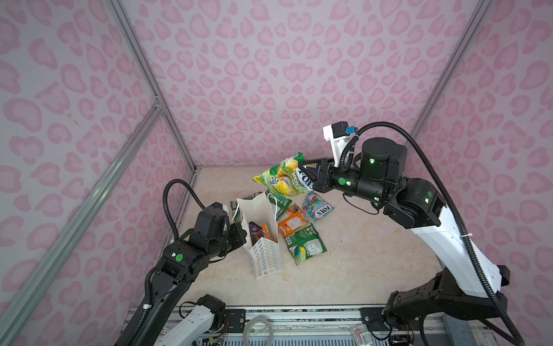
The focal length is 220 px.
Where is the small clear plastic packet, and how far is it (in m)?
(361, 334), 0.701 m
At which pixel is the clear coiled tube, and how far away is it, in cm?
(264, 319), 70.8 cm
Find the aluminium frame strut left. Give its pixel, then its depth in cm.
(155, 108), 90.2 cm
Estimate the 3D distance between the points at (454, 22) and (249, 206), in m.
0.973
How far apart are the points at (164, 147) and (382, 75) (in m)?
1.012
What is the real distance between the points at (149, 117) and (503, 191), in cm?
128.8
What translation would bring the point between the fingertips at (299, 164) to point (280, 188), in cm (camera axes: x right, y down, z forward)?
-4.6, 6.1, 4.4
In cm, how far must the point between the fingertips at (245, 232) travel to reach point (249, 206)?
10.8
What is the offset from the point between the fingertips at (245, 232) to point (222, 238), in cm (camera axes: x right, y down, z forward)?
-3.4, -1.7, -14.5
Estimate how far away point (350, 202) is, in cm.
107.3
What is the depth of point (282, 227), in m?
0.950
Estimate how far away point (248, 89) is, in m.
0.932
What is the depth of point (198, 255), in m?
0.448
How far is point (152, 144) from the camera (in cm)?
91.7
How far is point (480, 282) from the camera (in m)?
0.349
